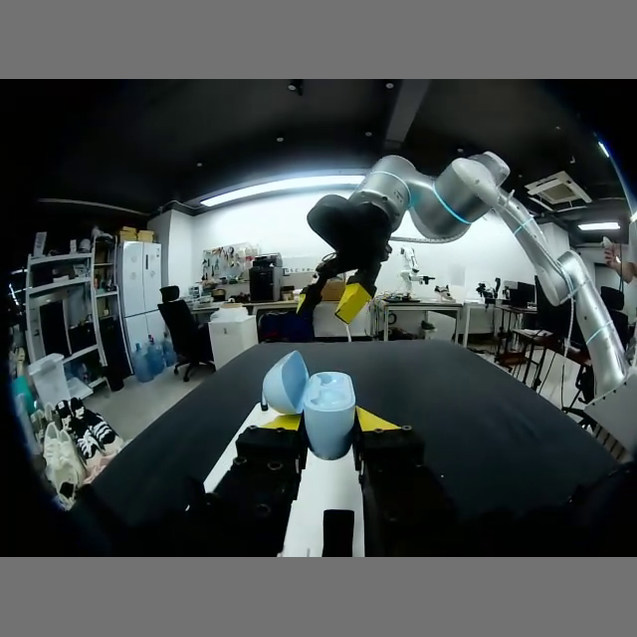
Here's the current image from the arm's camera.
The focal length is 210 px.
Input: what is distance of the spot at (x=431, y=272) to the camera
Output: 2.79 m from the camera.
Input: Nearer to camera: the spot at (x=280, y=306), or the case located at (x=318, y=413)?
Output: It's the case located at (x=318, y=413).
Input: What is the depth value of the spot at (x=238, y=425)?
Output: Approximately 0.26 m.
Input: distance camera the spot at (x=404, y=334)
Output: Around 2.86 m.
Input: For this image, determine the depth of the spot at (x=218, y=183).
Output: Estimated at 2.34 m.
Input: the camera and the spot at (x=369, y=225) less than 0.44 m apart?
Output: Yes.
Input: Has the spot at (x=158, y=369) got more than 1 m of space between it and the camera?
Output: Yes.
